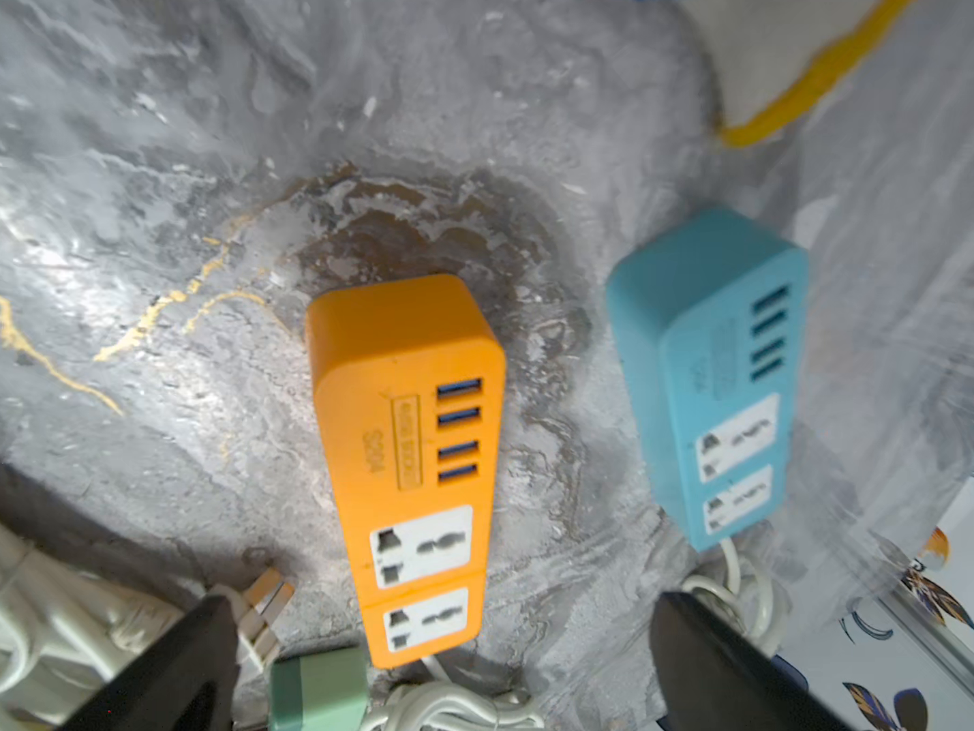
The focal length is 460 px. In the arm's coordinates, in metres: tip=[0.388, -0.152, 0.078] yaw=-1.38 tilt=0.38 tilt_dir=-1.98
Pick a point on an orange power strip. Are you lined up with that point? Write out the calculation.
Orange power strip: pixel (407, 462)
Where the gripper would land: (403, 467)
Offset right in the image ~ 0.001 m
Offset up in the image ~ 0.001 m
Image right, in the arm's axes = (cos(yaw), sin(yaw)) = (cos(-1.38), sin(-1.38)) = (0.190, -0.982)
Image up, in the arm's axes = (-sin(yaw), cos(yaw)) = (0.982, 0.190)
Move = offset right * image right + offset up * image up = 0.001 * (0.190, -0.982) + 0.001 * (0.982, 0.190) = (0.001, -0.001) m
Goal = tip + move = (0.388, -0.152) + (0.001, -0.001) = (0.389, -0.153) m
Distance to move = sqrt(0.001**2 + (-0.001)**2) = 0.001 m
Lined up (within 0.02 m)? 0.001 < 0.02, so yes
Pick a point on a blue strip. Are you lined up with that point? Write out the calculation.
Blue strip: pixel (719, 377)
Where the gripper would land: (403, 467)
Offset right in the image ~ 0.105 m
Offset up in the image ~ 0.003 m
Image right, in the arm's axes = (cos(yaw), sin(yaw)) = (cos(-1.38), sin(-1.38)) = (0.190, -0.982)
Image up, in the arm's axes = (-sin(yaw), cos(yaw)) = (0.982, 0.190)
Move = offset right * image right + offset up * image up = 0.105 * (0.190, -0.982) + 0.003 * (0.982, 0.190) = (0.023, -0.103) m
Goal = tip + move = (0.388, -0.152) + (0.023, -0.103) = (0.411, -0.255) m
Distance to move = sqrt(0.023**2 + (-0.103)**2) = 0.106 m
Lined up (within 0.02 m)? 0.106 >= 0.02, so no
